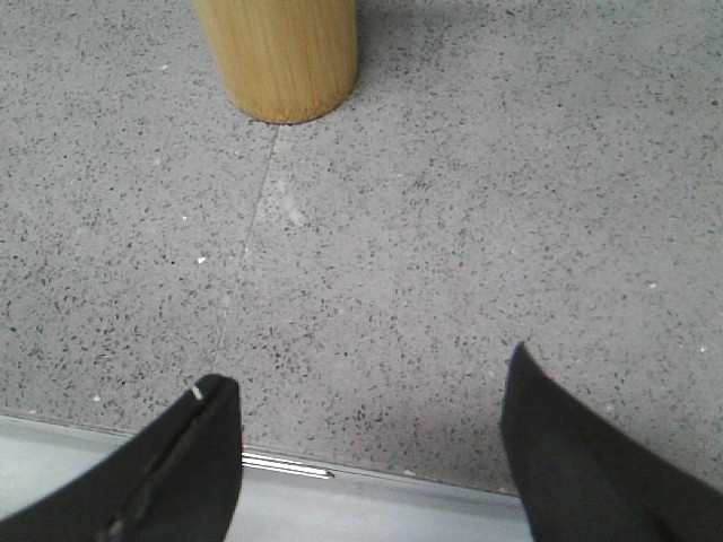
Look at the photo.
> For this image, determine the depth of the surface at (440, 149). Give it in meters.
Estimated at 0.305 m.
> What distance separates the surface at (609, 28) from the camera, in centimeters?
It's roughly 33.6 cm from the lens.
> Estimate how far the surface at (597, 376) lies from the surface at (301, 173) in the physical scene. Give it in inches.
Roughly 7.0 in in a straight line.
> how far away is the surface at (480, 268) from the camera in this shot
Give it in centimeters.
That's 27.5 cm.
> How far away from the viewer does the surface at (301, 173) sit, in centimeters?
Approximately 30.3 cm.
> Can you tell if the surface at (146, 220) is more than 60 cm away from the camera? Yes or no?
No
